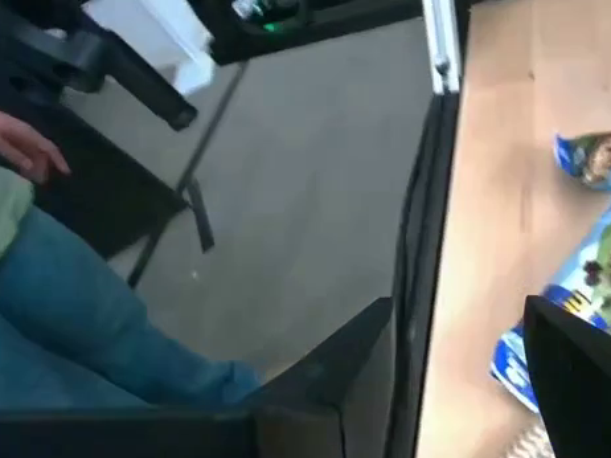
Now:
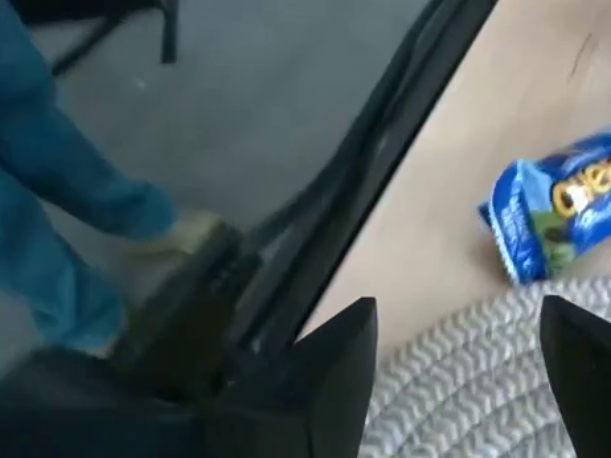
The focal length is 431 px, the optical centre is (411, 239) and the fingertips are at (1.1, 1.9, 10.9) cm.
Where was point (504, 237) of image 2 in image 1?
[514, 386]
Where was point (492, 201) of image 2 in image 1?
[495, 367]
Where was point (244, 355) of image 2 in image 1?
out of view
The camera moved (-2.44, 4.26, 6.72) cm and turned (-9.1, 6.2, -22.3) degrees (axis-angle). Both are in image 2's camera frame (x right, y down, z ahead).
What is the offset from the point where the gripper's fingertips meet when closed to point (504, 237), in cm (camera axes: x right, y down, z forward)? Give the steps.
Match in image 1: (514, 386)
Lens distortion: small
With the camera's turn undone = (514, 386) rotated by (9.1, -6.2, 22.3) degrees = (417, 330)
Disparity in y = 330 - 237 = 93 px
Pixels from centre = 330 - 239 = 91 px
Depth = (focal length * move down - pixels from centre * move ahead) / disparity = (431 * 4.26 - 91 * 6.72) / 93 = (1836.06 - 611.52) / 93 = 1224.54 / 93 = 13.2 cm
Right of the camera = (x - centre x) * depth / focal length = (504 - 411) * 13.2 / 431 = 2.8 cm
Down from the camera = (y - centre y) * depth / focal length = (237 - 239) * 13.2 / 431 = -0.1 cm
From the fingertips = (right, down, depth) - fingertips = (2.8, -0.1, 13.2) - (1.1, 1.9, 10.9) = (1.7, -2.0, 2.3) cm
Between the fingers? no
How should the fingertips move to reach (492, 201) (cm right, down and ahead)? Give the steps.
Match in image 1: (495, 367)
Lens distortion: small
With the camera's turn undone = (495, 367) rotated by (9.1, -6.2, 22.3) degrees = (407, 308)
Disparity in y = 308 - 201 = 107 px
Pixels from centre = 308 - 239 = 69 px
Depth = (focal length * move down - pixels from centre * move ahead) / disparity = (431 * 4.26 - 69 * 6.72) / 107 = (1836.06 - 463.68) / 107 = 1372.38 / 107 = 12.8 cm
Right of the camera = (x - centre x) * depth / focal length = (492 - 411) * 12.8 / 431 = 2.4 cm
Down from the camera = (y - centre y) * depth / focal length = (201 - 239) * 12.8 / 431 = -1.1 cm
From the fingertips = (right, down, depth) - fingertips = (2.4, -1.1, 12.8) - (1.1, 1.9, 10.9) = (1.3, -3.0, 1.9) cm
Between the fingers? no
